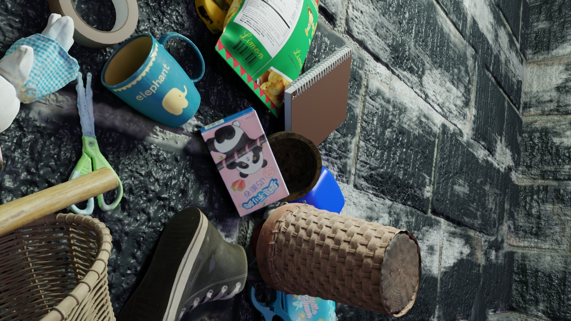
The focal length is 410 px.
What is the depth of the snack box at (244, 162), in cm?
63.5
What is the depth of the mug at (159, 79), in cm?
51.9
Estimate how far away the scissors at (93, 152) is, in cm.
49.4
